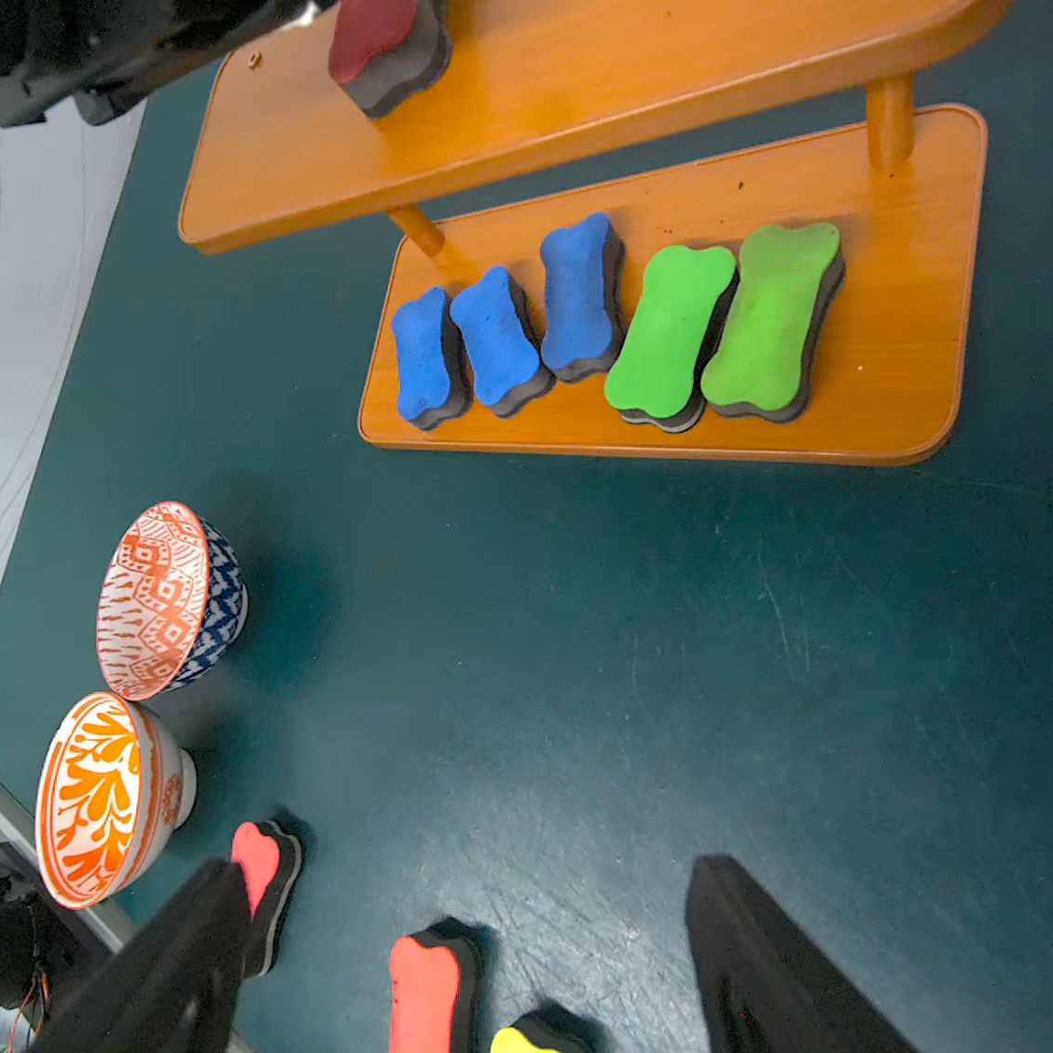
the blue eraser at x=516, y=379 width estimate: 0.035 m.
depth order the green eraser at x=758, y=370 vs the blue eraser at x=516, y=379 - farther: The blue eraser.
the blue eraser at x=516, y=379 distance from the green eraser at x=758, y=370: 0.110 m.
